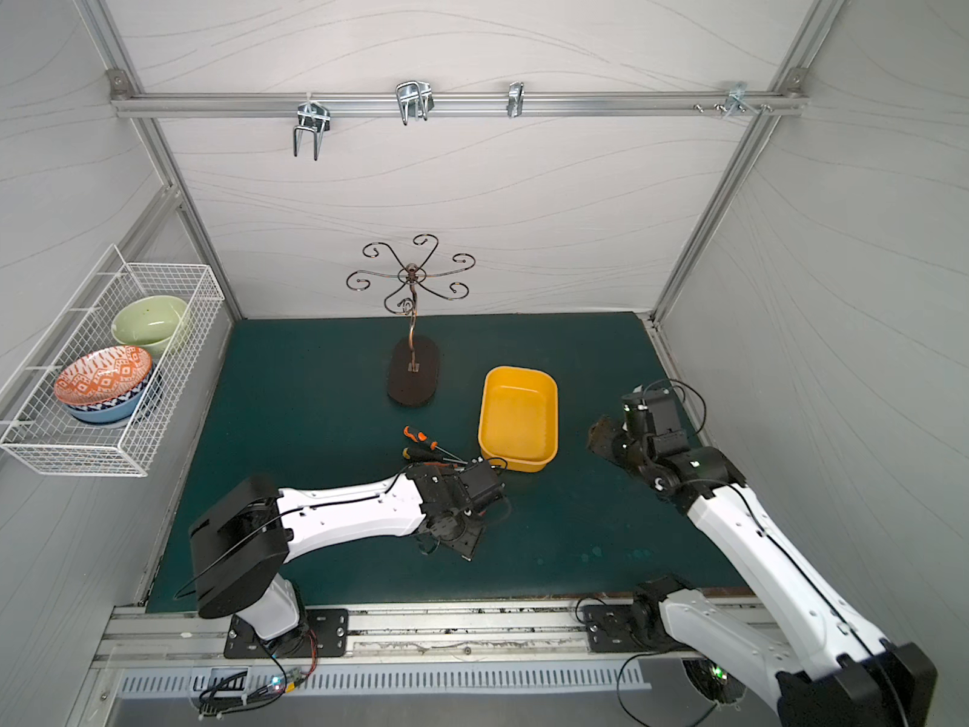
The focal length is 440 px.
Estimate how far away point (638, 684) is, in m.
0.711
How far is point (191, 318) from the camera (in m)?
0.714
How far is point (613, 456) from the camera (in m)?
0.713
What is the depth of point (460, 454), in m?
0.959
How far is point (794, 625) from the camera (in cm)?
43.0
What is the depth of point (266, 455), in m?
0.933
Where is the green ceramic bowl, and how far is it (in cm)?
(151, 322), 75.0 cm
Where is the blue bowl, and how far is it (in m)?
(120, 408), 0.583 m
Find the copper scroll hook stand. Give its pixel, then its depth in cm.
(402, 300), 79.6 cm
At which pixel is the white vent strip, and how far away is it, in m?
(529, 677), 0.716 m
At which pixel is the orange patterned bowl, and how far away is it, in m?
(117, 370), 0.657 m
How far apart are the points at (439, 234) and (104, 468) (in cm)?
70.1
